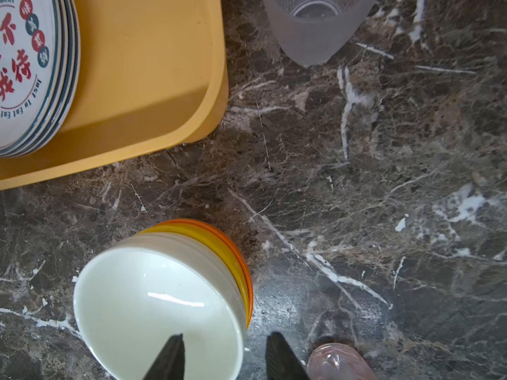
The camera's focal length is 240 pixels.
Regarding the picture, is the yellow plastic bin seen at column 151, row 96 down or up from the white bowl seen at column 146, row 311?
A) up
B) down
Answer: A)
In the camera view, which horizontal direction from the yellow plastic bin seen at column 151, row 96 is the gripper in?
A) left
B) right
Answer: B)
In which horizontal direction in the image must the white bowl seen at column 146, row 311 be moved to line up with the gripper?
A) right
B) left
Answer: A)
